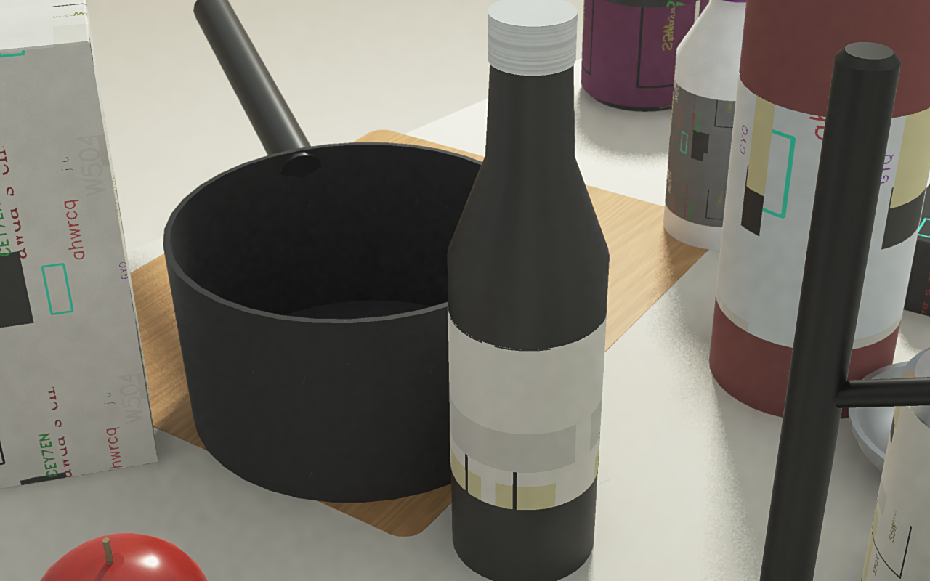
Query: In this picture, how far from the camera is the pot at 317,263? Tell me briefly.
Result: Depth: 27.7 inches.
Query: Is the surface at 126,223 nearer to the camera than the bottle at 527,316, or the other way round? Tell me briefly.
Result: The closer one is the bottle at 527,316.
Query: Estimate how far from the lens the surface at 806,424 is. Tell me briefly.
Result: I'd estimate 13.7 inches.
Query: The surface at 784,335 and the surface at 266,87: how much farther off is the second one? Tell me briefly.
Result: Roughly 3.9 inches farther from the camera.
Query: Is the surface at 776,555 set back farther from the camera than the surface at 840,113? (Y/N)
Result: Y
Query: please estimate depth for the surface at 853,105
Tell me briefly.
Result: The camera is 11.9 inches from the surface at 853,105.
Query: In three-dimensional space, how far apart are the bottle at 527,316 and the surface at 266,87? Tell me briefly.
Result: 11.6 inches or so.
